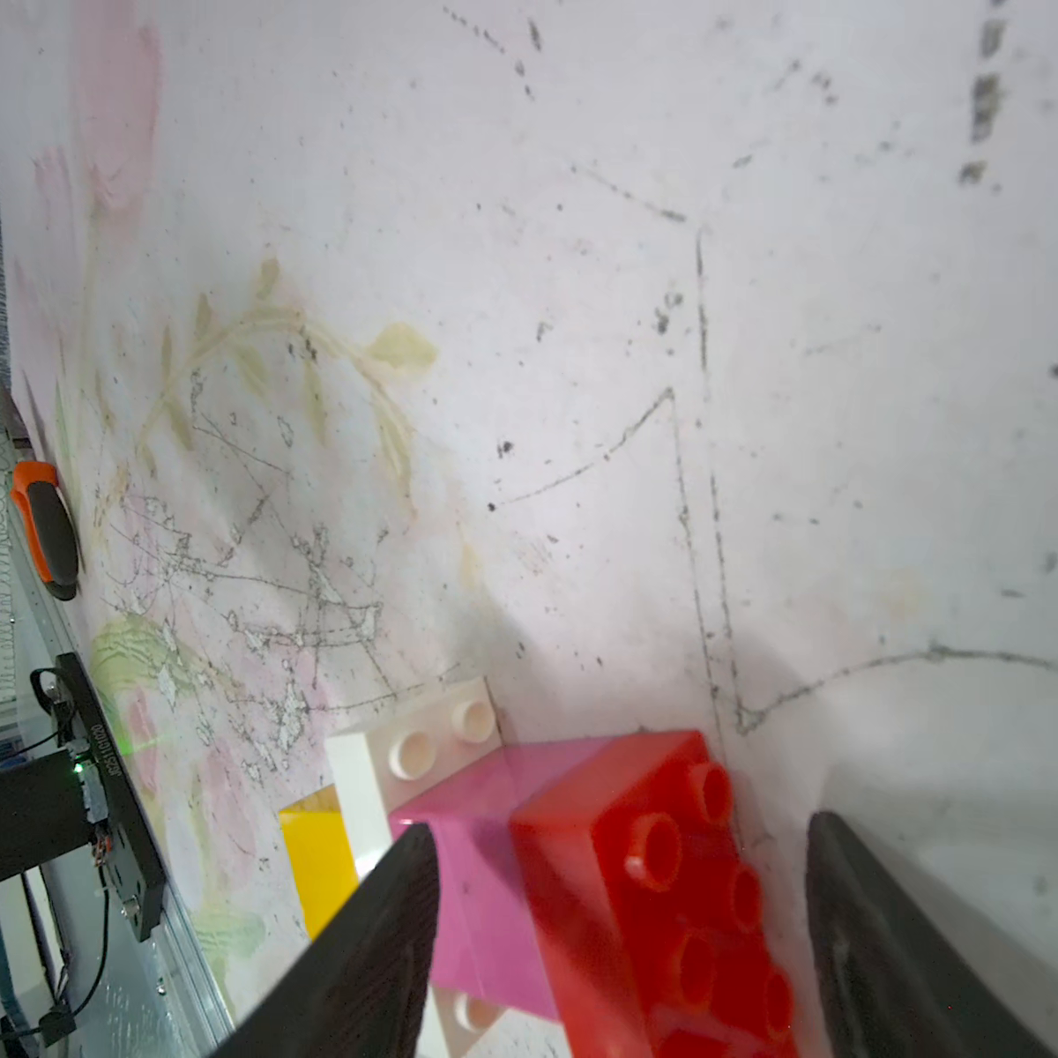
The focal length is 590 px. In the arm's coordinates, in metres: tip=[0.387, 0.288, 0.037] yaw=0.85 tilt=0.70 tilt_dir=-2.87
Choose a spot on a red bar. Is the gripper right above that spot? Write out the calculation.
Red bar: at (654, 879)
Spot straight below the gripper: (618, 856)
Offset right in the picture: about 0.011 m
Offset up in the picture: about 0.004 m
Picture right, in the arm's axes = (cos(yaw), sin(yaw)) = (cos(0.85), sin(0.85)) = (0.660, 0.751)
Picture up, in the arm's axes = (-sin(yaw), cos(yaw)) = (-0.751, 0.660)
Move = offset right * picture right + offset up * picture up = 0.011 * (0.660, 0.751) + 0.004 * (-0.751, 0.660) = (0.004, 0.011) m
Target = tip + move = (0.387, 0.288) + (0.004, 0.011) = (0.391, 0.299) m
Distance to move = sqrt(0.004^2 + 0.011^2) = 0.012 m
Lined up (within 0.02 m)? 0.012 < 0.02, so yes
